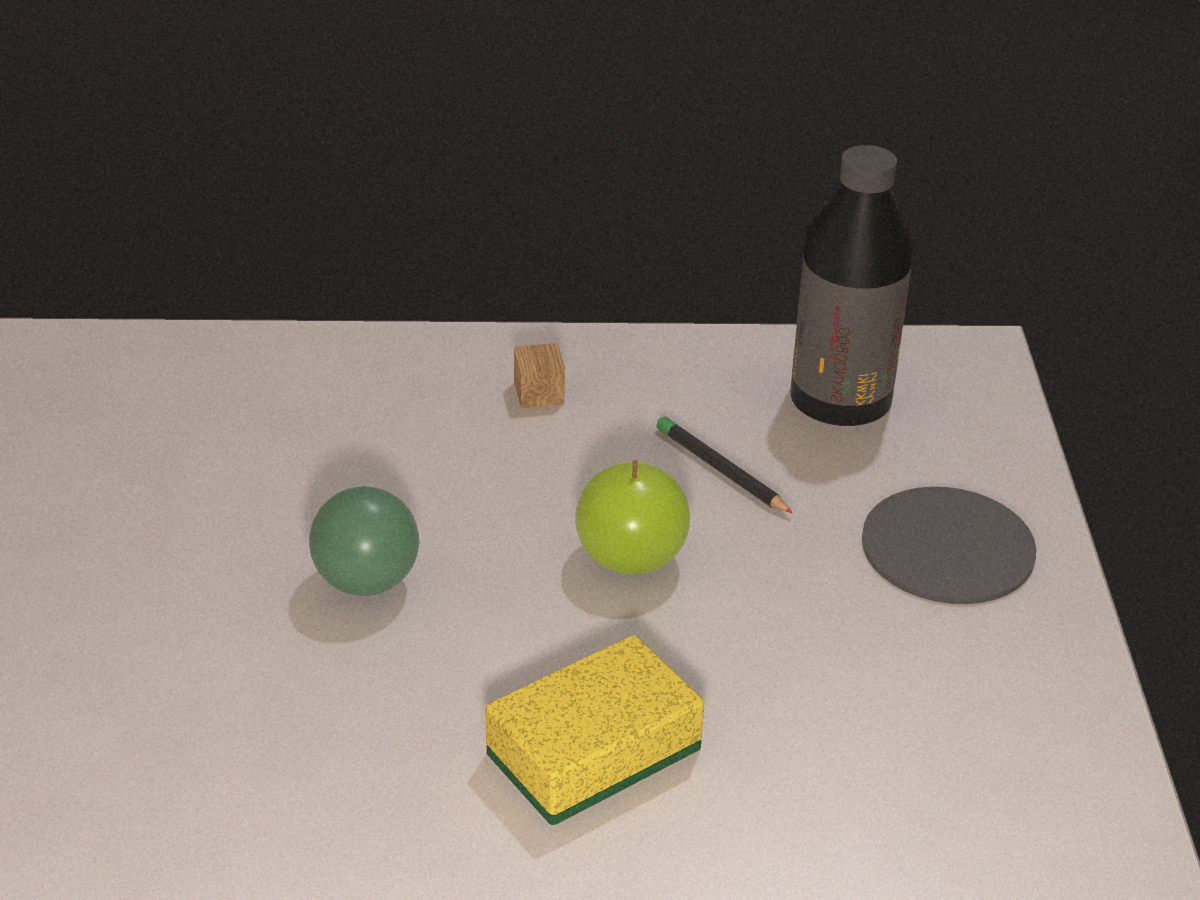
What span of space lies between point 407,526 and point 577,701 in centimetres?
14.4

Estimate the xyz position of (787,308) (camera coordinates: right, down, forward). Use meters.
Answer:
(0.241, -0.182, 2.558)

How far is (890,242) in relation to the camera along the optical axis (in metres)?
1.098

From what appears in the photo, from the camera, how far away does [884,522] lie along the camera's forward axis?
1.089 meters

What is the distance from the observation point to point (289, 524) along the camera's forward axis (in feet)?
3.552

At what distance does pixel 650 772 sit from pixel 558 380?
30.0 cm

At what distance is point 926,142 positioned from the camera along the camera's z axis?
9.560ft

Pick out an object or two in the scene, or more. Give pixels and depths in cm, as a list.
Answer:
- ball [364,541]: 100.1 cm
- sponge [593,728]: 92.0 cm

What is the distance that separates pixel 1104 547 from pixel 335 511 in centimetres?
137.5

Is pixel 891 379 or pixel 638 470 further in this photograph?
pixel 891 379

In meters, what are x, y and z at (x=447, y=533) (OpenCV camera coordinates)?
(-0.083, 0.045, 1.080)

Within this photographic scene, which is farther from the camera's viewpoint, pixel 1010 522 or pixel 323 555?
pixel 1010 522

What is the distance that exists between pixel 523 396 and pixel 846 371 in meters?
0.188

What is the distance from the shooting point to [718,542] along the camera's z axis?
1.079 metres

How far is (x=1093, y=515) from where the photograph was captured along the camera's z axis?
223.9 cm

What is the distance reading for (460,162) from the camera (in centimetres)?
283.7

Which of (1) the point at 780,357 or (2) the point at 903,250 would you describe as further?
(1) the point at 780,357

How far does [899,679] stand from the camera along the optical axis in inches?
39.29
